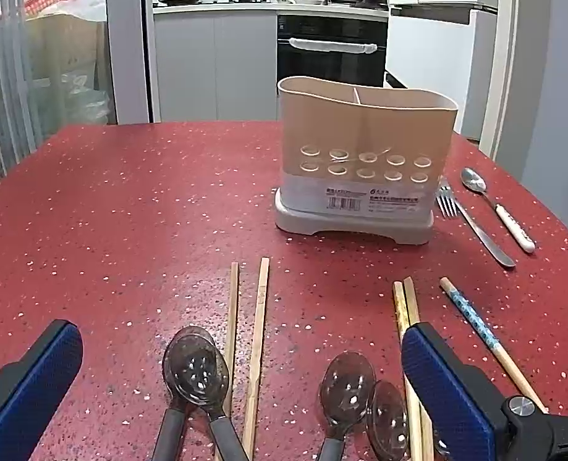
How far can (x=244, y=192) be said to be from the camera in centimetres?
41.9

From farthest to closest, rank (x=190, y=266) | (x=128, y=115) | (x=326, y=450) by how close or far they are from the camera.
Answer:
(x=128, y=115) > (x=190, y=266) > (x=326, y=450)

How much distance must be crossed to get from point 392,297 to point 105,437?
0.215 meters

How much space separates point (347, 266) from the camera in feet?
1.015

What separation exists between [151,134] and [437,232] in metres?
0.473

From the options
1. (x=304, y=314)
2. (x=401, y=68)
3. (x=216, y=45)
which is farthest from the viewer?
(x=216, y=45)

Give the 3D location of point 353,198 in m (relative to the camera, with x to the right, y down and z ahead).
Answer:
(0.060, -0.027, 0.321)

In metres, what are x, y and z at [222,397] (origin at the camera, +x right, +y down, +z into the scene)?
(-0.030, 0.087, 0.183)

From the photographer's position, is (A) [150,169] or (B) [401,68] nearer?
(A) [150,169]

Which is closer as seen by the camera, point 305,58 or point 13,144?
point 13,144

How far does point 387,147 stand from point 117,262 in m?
0.244

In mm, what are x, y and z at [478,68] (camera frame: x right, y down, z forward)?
(408, -321, 658)

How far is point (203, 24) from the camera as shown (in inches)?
72.47

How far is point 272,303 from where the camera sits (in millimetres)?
270

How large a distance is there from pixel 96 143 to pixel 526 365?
2.114ft

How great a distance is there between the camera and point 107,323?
24.3cm

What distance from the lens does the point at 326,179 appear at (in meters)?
0.316

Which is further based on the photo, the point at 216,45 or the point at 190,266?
the point at 216,45

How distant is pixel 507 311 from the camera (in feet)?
0.848

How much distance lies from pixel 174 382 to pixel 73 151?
493 millimetres

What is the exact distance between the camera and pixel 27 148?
0.748 meters

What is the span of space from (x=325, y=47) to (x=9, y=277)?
193.0cm

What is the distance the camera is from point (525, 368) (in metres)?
0.210
